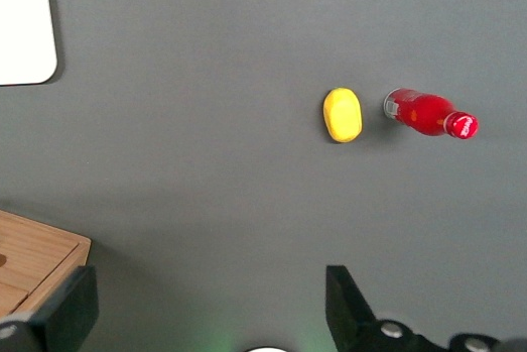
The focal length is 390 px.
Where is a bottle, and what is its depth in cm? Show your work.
Pixel: (431, 114)
Endpoints: (426, 134), (435, 95)
Size in pixels = √((435 − 426)² + (134 − 95)²) = 40 px
Actual size ≈ 5.1 cm
Depth = focal length × actual size ÷ size in pixels = 390 × 5.1 ÷ 40 = 49.7 cm
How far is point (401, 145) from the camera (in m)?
0.602
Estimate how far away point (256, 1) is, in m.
0.563
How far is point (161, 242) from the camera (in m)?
0.645
